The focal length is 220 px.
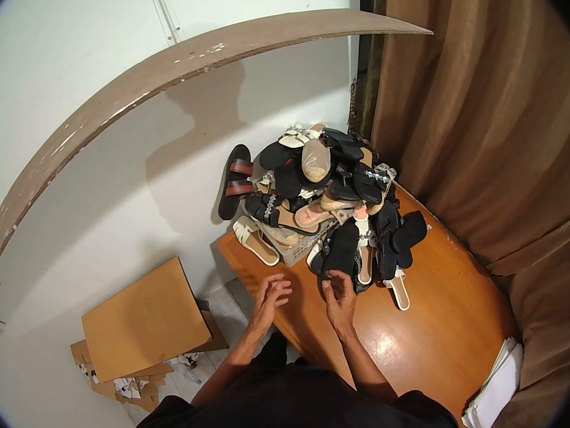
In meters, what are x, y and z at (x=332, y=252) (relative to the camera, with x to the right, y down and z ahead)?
(0.165, 0.131, 0.751)

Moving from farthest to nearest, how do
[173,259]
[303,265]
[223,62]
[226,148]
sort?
[173,259]
[303,265]
[226,148]
[223,62]

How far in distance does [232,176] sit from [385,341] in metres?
0.775

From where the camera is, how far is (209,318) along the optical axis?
126.9 cm

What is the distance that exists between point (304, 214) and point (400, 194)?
491 mm

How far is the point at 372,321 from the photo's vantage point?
2.164 feet

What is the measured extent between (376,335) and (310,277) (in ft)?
1.059

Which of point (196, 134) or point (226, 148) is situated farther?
point (226, 148)

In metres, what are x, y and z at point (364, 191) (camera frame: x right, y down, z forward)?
(0.216, -0.061, 0.581)

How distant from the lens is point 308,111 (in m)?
0.796

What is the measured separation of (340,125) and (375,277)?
2.146ft

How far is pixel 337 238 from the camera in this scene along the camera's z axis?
2.493 ft

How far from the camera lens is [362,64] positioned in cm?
67.6

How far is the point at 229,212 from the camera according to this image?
0.764 meters

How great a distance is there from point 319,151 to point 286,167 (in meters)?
0.118

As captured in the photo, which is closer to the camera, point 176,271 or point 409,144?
point 409,144

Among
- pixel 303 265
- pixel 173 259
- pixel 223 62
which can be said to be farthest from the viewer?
pixel 173 259

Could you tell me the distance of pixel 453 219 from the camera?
720 mm

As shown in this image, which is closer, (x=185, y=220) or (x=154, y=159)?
(x=154, y=159)

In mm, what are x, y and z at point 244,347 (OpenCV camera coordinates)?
(-79, 271, 392)

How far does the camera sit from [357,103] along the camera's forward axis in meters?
0.824

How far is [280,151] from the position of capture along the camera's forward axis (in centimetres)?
72.5

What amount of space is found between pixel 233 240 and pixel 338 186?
1.526 ft
